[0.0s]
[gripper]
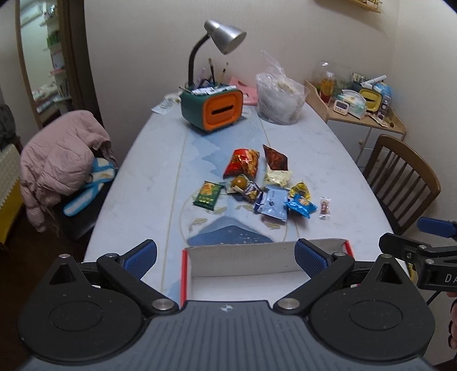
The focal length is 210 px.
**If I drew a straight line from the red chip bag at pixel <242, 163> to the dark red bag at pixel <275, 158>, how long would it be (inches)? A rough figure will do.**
4

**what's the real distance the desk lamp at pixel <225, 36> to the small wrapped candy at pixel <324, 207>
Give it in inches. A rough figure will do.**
28

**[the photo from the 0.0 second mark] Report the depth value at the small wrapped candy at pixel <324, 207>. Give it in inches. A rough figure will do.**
20

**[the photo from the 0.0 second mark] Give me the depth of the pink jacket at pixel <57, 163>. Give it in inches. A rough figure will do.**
30

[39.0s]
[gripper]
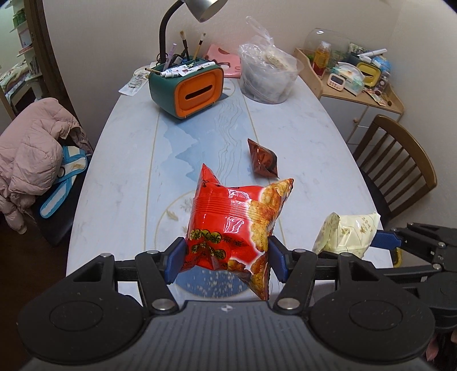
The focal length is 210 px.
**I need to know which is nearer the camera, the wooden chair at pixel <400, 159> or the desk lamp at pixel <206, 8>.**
desk lamp

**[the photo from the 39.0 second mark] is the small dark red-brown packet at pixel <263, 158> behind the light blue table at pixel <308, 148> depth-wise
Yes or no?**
No

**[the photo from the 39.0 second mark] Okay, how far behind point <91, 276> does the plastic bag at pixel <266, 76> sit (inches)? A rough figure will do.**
21

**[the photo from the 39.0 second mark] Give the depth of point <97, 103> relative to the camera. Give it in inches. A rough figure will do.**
39

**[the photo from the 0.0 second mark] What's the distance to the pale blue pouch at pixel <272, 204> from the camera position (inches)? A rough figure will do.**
19

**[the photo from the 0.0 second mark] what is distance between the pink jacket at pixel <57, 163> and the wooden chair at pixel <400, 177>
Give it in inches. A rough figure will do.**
68

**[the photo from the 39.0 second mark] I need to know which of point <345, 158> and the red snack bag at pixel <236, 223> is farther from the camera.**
point <345, 158>

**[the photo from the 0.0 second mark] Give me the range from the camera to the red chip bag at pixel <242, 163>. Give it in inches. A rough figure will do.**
22

